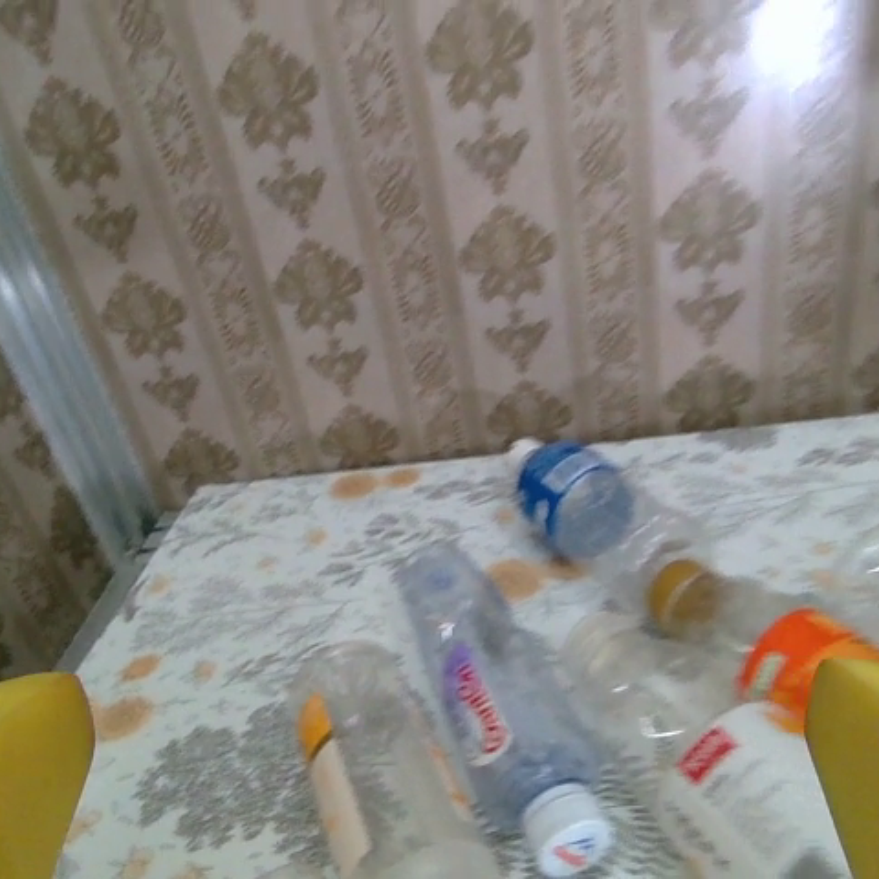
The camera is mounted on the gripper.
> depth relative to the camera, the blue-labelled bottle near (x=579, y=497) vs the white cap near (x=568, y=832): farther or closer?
Farther
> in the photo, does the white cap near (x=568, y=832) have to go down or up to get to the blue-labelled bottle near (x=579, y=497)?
Up
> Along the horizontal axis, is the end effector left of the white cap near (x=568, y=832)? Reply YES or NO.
YES
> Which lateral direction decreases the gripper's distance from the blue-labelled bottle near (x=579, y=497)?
Right
